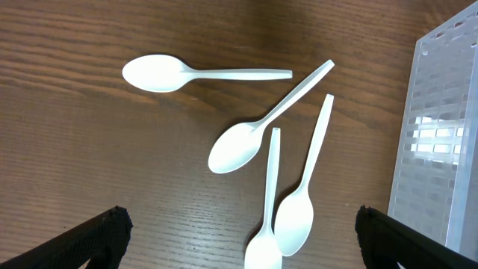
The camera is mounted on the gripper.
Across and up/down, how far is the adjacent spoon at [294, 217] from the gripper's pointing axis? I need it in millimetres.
Move 55 millimetres to the right and 111 millimetres down.

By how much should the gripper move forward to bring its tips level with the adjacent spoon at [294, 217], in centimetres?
Roughly 11.4 centimetres ahead of the tips.

